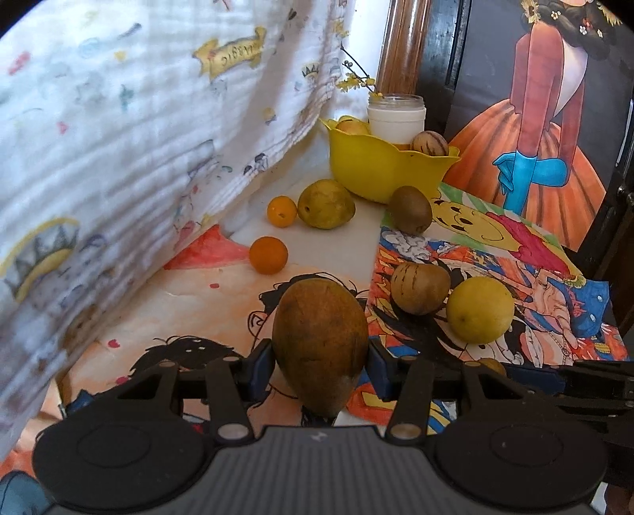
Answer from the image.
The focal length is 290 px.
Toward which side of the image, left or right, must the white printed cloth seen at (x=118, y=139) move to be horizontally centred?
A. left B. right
B
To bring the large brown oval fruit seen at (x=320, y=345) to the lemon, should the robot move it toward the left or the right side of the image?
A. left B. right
B
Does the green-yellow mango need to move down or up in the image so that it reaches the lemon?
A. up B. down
B
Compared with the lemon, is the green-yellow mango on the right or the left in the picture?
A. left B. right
A
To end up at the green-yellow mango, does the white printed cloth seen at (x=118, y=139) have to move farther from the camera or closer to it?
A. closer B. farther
B
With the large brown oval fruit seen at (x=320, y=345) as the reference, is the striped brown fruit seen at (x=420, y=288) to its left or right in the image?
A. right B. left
A
